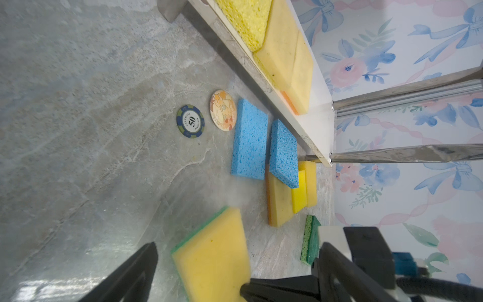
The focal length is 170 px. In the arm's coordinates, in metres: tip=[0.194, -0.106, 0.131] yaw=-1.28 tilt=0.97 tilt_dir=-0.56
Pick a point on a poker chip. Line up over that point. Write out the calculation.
Poker chip: pixel (190, 121)
Where the gripper would land: (149, 217)
Error right in the image ≈ 0.043 m
Error up in the image ≈ 0.105 m
Image right, in the arm's axes = (cos(yaw), sin(yaw)) = (cos(-1.28), sin(-1.28)) = (0.287, -0.958)
Image up, in the arm's axes = (-sin(yaw), cos(yaw)) = (0.958, 0.287)
Move = error right × image right + error up × image up = 0.043 × (0.287, -0.958) + 0.105 × (0.958, 0.287) = (0.113, -0.011) m
New position = tip + move = (0.194, -0.106) + (0.113, -0.011) = (0.307, -0.117) m
Length of the move = √(0.113² + (-0.011)²) = 0.114 m
Lined up to begin with (within 0.02 m)? 0.114 ≥ 0.02, so no
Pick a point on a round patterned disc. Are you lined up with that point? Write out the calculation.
Round patterned disc: pixel (222, 109)
Where the gripper would land: (149, 217)
Error right in the image ≈ 0.094 m
Error up in the image ≈ 0.132 m
Image right, in the arm's axes = (cos(yaw), sin(yaw)) = (cos(-1.28), sin(-1.28)) = (0.287, -0.958)
Image up, in the arm's axes = (-sin(yaw), cos(yaw)) = (0.958, 0.287)
Move = error right × image right + error up × image up = 0.094 × (0.287, -0.958) + 0.132 × (0.958, 0.287) = (0.153, -0.052) m
New position = tip + move = (0.194, -0.106) + (0.153, -0.052) = (0.347, -0.158) m
Length of the move = √(0.153² + (-0.052)²) = 0.162 m
Lined up (within 0.02 m)? 0.162 ≥ 0.02, so no
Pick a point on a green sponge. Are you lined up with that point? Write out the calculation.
Green sponge: pixel (309, 240)
Where the gripper would land: (149, 217)
Error right in the image ≈ 0.403 m
Error up in the image ≈ -0.122 m
Image right, in the arm's axes = (cos(yaw), sin(yaw)) = (cos(-1.28), sin(-1.28)) = (0.287, -0.958)
Image up, in the arm's axes = (-sin(yaw), cos(yaw)) = (0.958, 0.287)
Move = error right × image right + error up × image up = 0.403 × (0.287, -0.958) + (-0.122) × (0.958, 0.287) = (-0.001, -0.421) m
New position = tip + move = (0.194, -0.106) + (-0.001, -0.421) = (0.193, -0.527) m
Length of the move = √((-0.001)² + (-0.421)²) = 0.421 m
Lined up (within 0.02 m)? 0.421 ≥ 0.02, so no
